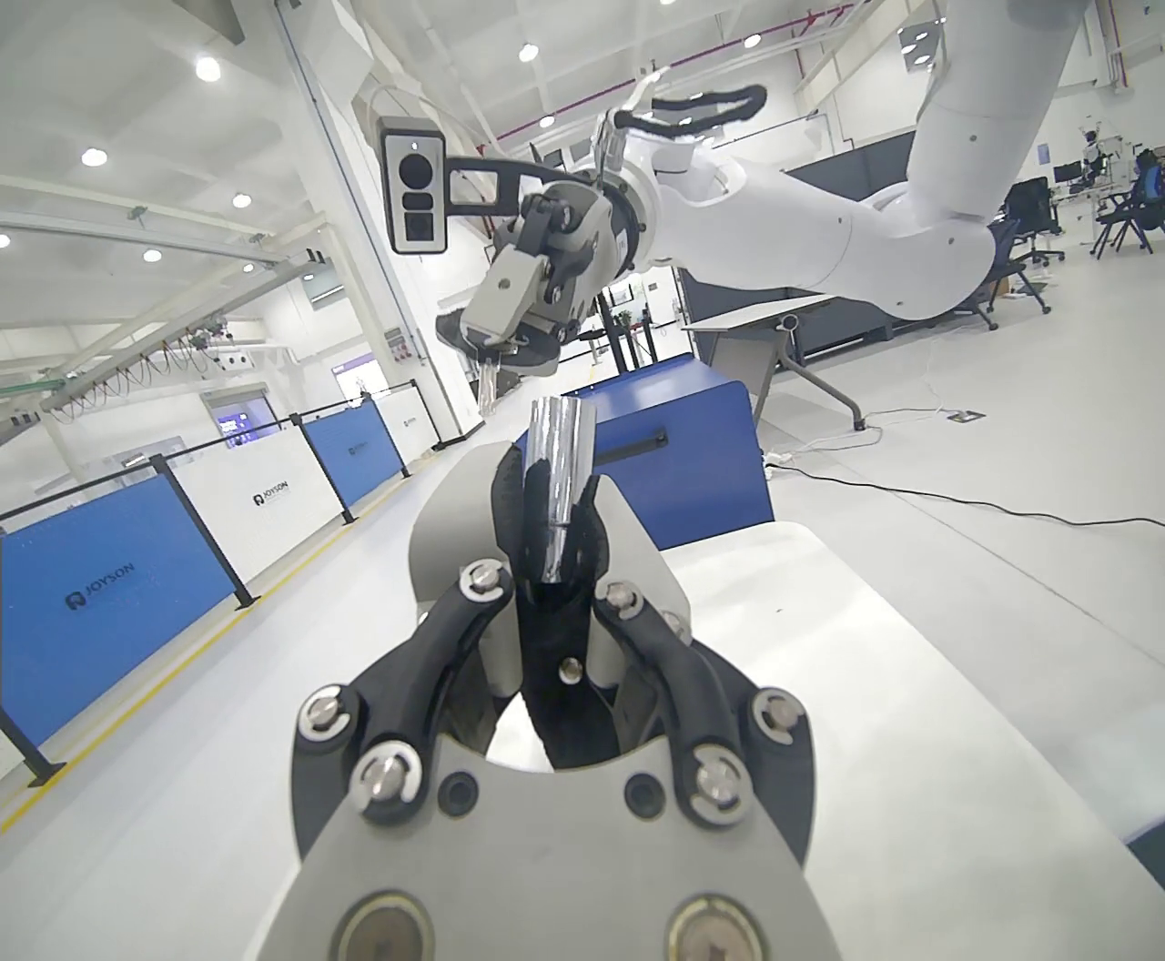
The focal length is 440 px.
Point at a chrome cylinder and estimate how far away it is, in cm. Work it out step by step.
Position in the image: (560, 441)
Edges: (547, 583), (565, 397)
Size in pixels = √((565 − 547)² + (583 − 397)²) = 187 px
Physical size ≈ 5.2 cm
Distance = focal length × physical size / size in pixels = 440 × 5.2 / 187 = 12.2 cm
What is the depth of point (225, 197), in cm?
469.9
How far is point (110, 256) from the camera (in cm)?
426.1
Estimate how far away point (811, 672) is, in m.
0.398
